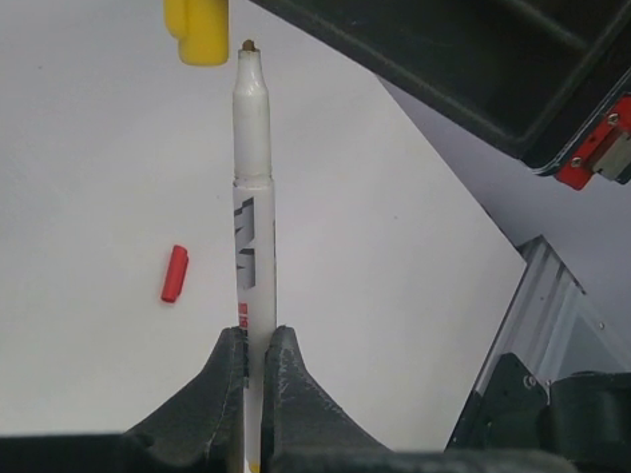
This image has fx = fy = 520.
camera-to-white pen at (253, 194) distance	12.1 centimeters
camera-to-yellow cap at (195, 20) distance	10.7 centimeters
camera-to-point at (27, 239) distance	32.6 centimeters
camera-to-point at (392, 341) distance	47.8 centimeters
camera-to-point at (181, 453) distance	6.4 centimeters
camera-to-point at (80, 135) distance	37.6 centimeters
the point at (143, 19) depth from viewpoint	45.3 centimeters
